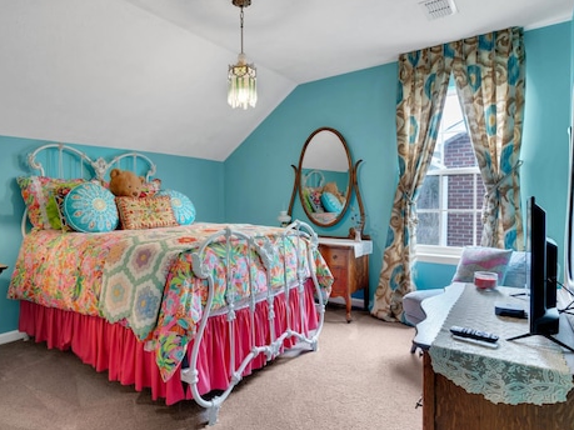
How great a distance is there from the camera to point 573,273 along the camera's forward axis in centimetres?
175

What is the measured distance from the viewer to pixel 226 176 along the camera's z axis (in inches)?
205

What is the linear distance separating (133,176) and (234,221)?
1885 millimetres

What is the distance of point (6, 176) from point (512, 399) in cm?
349

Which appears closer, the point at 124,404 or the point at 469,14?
the point at 124,404

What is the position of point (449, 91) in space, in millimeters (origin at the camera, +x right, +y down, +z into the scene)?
(1467, -1127, 3734)

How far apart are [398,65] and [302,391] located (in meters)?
3.08

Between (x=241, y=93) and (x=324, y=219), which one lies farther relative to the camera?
(x=324, y=219)

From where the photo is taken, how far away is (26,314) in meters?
2.93

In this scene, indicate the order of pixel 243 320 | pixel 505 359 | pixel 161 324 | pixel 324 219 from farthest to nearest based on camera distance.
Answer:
1. pixel 324 219
2. pixel 243 320
3. pixel 161 324
4. pixel 505 359

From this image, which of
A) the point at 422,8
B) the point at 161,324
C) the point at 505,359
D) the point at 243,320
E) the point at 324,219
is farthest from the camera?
the point at 324,219

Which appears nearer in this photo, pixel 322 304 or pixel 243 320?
pixel 243 320

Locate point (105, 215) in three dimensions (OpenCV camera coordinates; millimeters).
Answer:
(-1455, 6, 2978)

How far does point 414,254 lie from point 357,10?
2165 mm

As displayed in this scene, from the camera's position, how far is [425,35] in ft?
11.1

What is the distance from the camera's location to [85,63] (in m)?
2.86

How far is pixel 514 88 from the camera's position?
332 cm

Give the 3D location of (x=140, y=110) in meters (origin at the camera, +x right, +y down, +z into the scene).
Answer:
(-1.42, -1.01, 3.62)

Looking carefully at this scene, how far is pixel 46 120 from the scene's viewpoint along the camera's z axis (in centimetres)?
307

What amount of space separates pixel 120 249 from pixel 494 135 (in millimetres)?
3053

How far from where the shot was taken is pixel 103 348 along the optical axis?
2.34 meters

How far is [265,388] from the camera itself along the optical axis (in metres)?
2.37

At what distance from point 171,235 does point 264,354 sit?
983 millimetres
